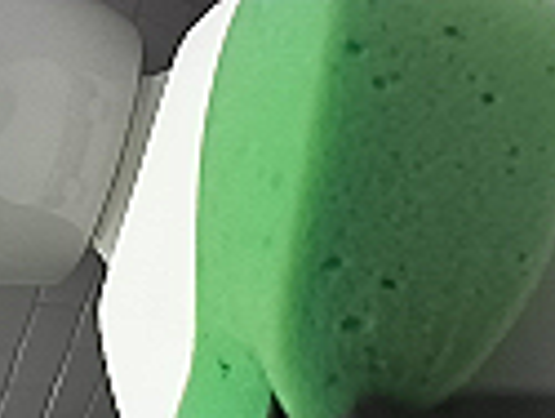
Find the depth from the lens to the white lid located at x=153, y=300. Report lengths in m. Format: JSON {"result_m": 0.270}
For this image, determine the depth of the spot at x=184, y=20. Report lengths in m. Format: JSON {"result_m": 0.617}
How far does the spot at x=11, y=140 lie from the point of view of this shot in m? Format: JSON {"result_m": 0.351}
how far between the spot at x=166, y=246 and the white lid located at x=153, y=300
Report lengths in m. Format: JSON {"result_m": 0.039}
